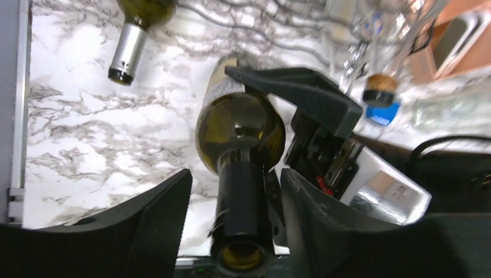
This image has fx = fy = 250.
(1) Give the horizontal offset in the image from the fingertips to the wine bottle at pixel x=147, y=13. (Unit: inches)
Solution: left: 4.3 in
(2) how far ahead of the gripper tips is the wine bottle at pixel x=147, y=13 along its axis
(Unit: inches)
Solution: 8.9 in
